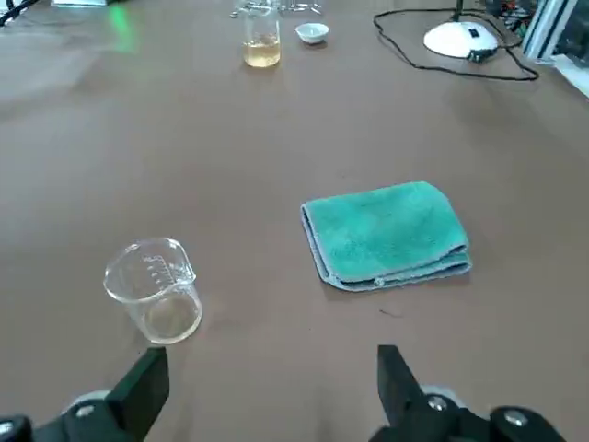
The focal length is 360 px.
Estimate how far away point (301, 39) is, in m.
0.770
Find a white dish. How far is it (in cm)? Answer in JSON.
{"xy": [311, 32], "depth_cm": 73.7}
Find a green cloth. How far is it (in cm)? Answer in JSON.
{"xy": [398, 235], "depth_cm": 34.9}
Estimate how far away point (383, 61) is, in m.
0.679
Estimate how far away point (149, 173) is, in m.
0.454
